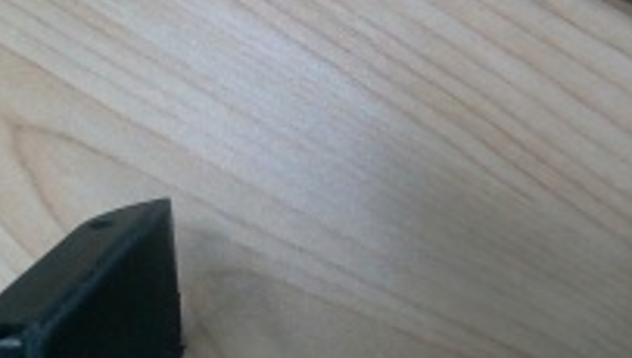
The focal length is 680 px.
Would the point at x=465, y=188 be more than 9 cm from the camera in this shot?
Options: Yes | No
Answer: Yes
Depth to the point at x=141, y=26, please.
Options: 90.4 cm | 48.1 cm | 25.6 cm | 13.6 cm
Answer: 13.6 cm
Please report the distance between the lens and the point at x=580, y=328.
Options: 5.0 cm | 2.6 cm | 9.8 cm | 1.3 cm
Answer: 9.8 cm
If you measured straight from the point at x=443, y=291 to the point at x=512, y=132 with a ruler, what would you get?
Options: 2.1 cm | 0.9 cm | 1.4 cm | 3.3 cm
Answer: 3.3 cm
Please tell me the depth of the point at x=328, y=182 as seen from the camera.
Options: 11.5 cm | 3.3 cm | 6.2 cm | 1.8 cm
Answer: 11.5 cm
